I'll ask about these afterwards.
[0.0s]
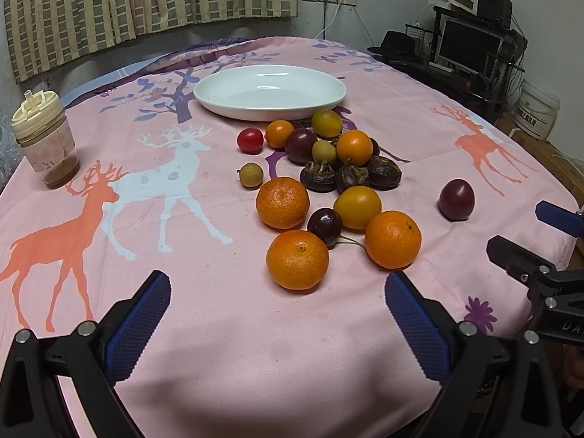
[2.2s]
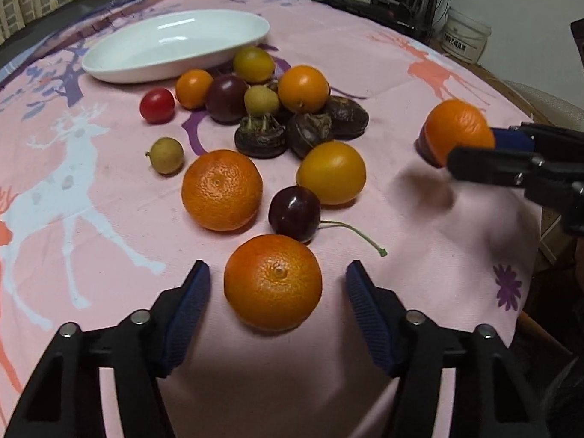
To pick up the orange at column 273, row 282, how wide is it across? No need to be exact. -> 4 centimetres
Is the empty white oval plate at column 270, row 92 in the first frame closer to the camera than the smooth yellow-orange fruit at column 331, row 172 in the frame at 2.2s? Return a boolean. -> false
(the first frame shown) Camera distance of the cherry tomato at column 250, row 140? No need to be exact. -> 30 centimetres
